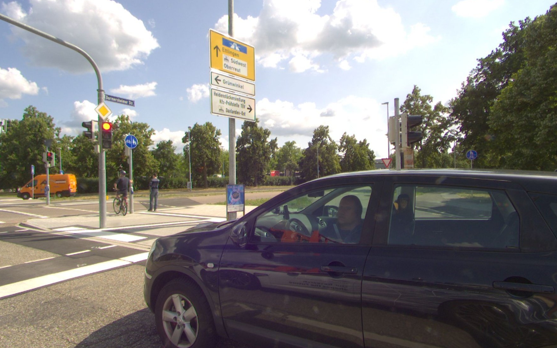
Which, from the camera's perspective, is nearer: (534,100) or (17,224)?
(17,224)

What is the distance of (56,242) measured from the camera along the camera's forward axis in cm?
744

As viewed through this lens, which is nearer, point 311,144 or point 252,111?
point 252,111

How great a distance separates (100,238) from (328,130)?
64367mm

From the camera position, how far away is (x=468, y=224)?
9.61ft

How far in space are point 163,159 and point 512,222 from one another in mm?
47817

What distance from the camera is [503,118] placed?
18.9m

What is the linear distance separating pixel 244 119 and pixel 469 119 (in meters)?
31.4

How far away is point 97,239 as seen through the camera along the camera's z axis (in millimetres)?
7778

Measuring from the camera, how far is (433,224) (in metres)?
3.07

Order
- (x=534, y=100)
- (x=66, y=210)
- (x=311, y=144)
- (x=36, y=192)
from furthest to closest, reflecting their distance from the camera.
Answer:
(x=311, y=144)
(x=36, y=192)
(x=534, y=100)
(x=66, y=210)

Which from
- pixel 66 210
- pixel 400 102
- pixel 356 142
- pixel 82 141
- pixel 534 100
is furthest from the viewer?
pixel 356 142

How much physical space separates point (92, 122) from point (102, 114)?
457mm

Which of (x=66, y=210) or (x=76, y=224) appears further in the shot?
(x=66, y=210)

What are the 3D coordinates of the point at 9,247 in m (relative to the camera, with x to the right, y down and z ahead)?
(-6.11, 1.60, 6.88)

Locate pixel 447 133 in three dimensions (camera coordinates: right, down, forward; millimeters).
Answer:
(18898, -4310, 35197)

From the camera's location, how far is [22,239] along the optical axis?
307 inches

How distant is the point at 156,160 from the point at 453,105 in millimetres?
36850

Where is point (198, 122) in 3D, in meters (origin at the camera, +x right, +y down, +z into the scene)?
(-11.76, -7.17, 45.23)

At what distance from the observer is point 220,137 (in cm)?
4746

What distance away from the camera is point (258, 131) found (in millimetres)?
52178

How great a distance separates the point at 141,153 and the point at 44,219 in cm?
2978

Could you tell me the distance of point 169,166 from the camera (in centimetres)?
4927
